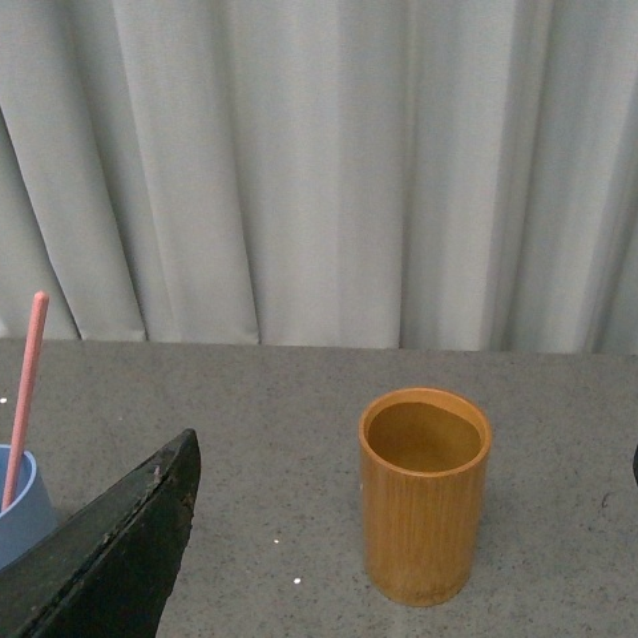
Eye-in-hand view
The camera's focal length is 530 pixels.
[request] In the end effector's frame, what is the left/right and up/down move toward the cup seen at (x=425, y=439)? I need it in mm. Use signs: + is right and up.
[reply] 36, -190
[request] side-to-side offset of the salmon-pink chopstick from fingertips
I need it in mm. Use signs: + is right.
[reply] -210
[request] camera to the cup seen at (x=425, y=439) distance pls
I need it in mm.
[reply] 378
